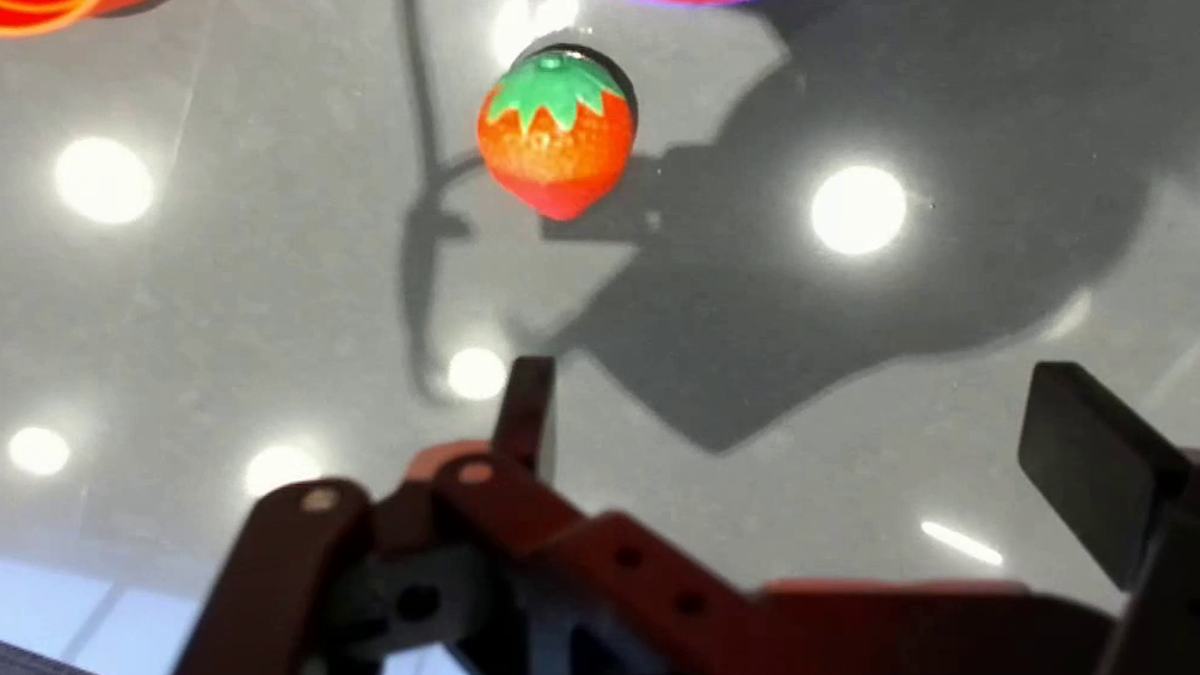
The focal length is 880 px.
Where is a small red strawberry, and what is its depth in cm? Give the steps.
Location: (555, 117)
Endpoints: (513, 193), (603, 67)
Apparent size = sqrt((603 - 513)^2 + (193 - 67)^2) = 155 px
Actual size ≈ 4.0 cm
Depth = focal length * actual size / apparent size = 880 * 4.0 / 155 = 22.7 cm
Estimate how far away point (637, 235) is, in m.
0.303
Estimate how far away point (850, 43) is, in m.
0.271
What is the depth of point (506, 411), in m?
0.132
